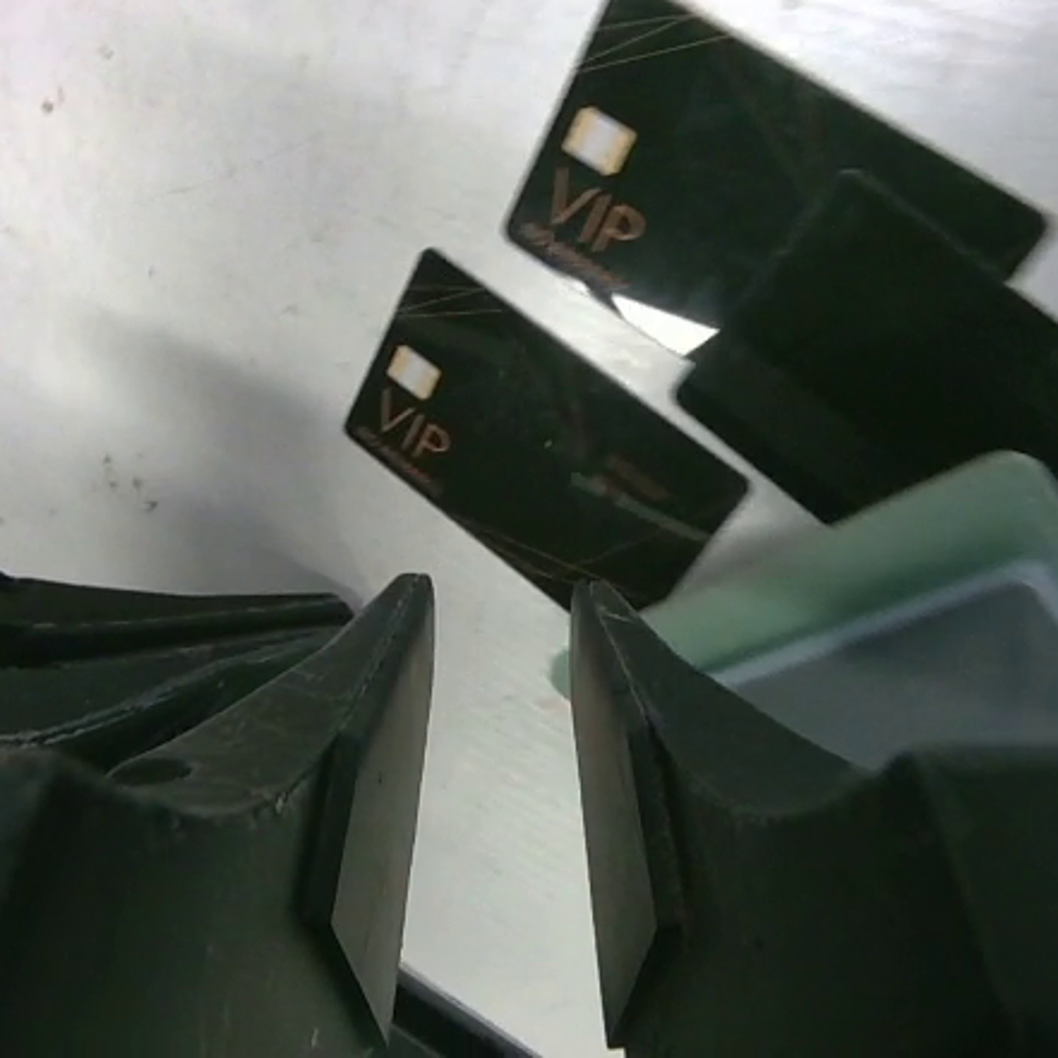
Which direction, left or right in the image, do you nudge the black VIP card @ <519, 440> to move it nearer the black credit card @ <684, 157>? Right.
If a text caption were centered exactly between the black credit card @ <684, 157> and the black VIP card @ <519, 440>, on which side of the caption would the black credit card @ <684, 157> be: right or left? Right.
